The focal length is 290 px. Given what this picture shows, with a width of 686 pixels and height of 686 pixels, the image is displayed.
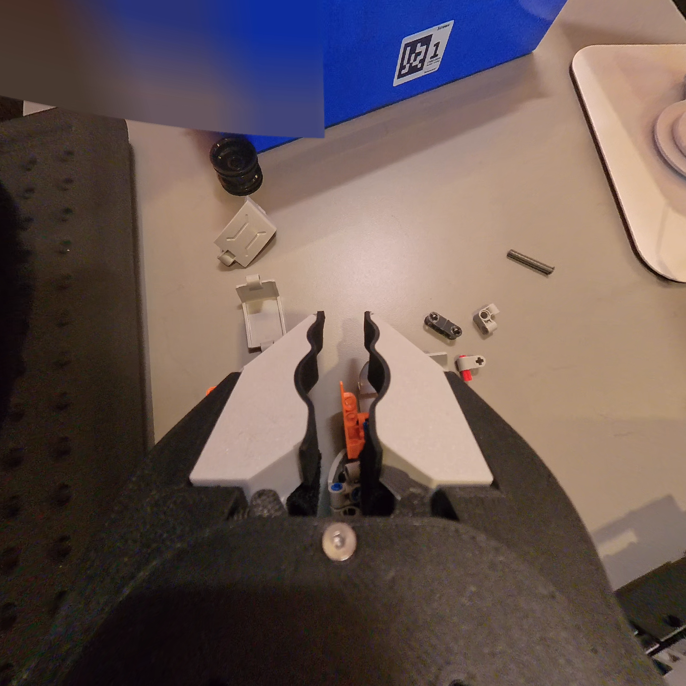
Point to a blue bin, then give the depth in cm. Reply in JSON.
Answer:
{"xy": [464, 40], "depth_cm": 20.8}

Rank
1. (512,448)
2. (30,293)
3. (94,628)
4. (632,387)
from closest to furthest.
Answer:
(94,628), (512,448), (30,293), (632,387)

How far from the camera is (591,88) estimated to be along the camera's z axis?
241 mm

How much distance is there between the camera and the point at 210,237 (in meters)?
0.20

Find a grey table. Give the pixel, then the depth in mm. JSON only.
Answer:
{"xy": [408, 230], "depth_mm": 206}

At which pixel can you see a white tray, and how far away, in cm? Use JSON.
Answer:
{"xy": [623, 155], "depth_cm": 22.5}

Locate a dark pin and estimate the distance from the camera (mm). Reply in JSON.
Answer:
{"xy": [530, 262], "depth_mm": 198}

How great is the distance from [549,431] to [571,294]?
0.10m

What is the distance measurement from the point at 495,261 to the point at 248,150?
0.607 ft

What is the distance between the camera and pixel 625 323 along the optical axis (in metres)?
0.19

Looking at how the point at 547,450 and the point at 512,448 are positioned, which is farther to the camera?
the point at 547,450

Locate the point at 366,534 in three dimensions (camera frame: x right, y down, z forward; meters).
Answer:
(0.004, 0.034, 0.051)

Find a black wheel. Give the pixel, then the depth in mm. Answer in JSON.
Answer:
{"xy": [235, 171], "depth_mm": 189}

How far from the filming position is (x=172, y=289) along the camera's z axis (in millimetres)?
187

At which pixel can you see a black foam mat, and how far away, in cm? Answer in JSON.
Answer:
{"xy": [63, 297], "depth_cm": 16.0}

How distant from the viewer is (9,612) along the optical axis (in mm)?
124

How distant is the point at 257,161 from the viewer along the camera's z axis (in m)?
0.19

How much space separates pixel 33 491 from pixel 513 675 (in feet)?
0.65

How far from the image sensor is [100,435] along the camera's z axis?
0.476 feet

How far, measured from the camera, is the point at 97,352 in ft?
0.51

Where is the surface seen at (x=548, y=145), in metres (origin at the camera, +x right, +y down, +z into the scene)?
(0.163, -0.157, 0.229)

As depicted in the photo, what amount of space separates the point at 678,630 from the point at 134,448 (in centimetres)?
25.8

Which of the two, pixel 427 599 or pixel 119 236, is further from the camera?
pixel 119 236
